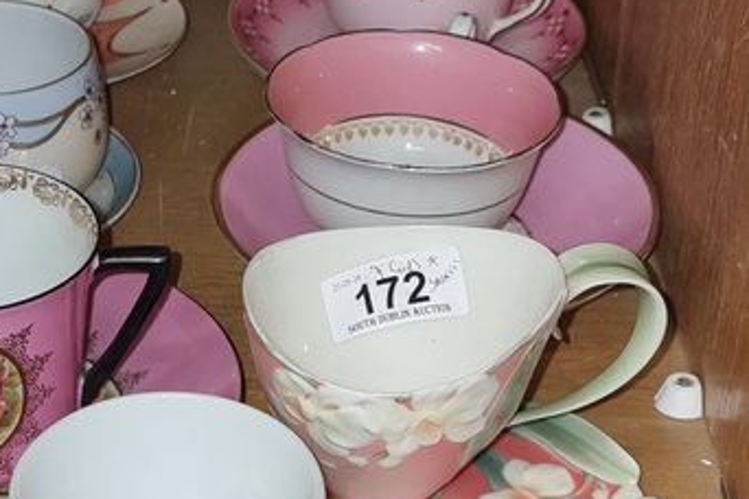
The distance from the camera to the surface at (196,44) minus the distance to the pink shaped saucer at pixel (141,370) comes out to 0.197 m.
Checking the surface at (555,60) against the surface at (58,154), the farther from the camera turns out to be the surface at (555,60).
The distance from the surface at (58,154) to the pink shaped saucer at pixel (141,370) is 0.079 m.
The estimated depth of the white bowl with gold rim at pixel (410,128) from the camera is 0.797 m.
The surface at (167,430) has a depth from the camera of 0.651 m.
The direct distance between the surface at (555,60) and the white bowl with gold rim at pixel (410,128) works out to 0.102 m.
